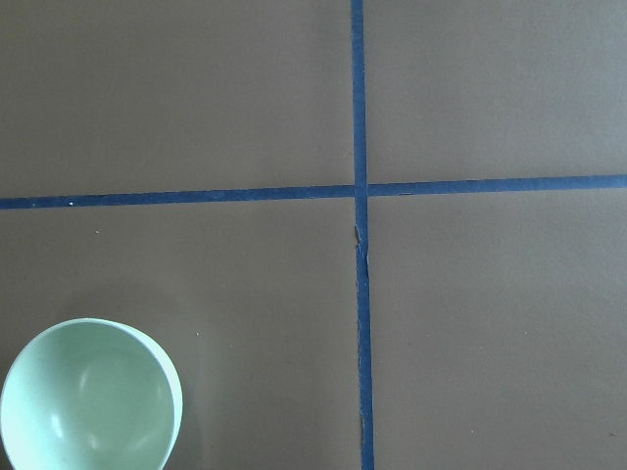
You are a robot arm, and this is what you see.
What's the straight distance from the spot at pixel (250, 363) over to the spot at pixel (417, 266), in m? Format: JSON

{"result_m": 0.158}

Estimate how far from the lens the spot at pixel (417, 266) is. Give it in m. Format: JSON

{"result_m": 0.365}

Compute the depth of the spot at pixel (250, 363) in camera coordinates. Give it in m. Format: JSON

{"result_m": 0.373}

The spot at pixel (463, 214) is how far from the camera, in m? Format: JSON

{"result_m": 0.365}

